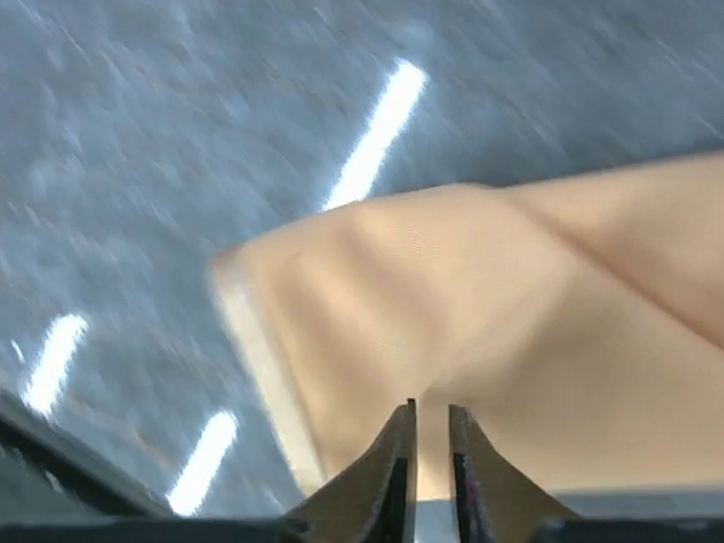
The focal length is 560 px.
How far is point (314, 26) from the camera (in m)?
0.150
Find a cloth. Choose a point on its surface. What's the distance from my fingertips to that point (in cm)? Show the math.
Where the fingertips would meet: at (432, 419), depth ≈ 14.9 cm
Cloth: at (666, 324), depth ≈ 14.3 cm
Forward = object depth − fingertip depth = 14.3 − 14.9 = -0.6 cm
Right of the fingertips ≈ 6.0 cm
Down from the fingertips ≈ -2.5 cm
Total distance = √(forward² + right² + down²) = √((-0.6)² + 6.0² + (-2.5)²) = 6.5 cm
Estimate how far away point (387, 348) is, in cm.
15.8
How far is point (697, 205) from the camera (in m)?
0.135
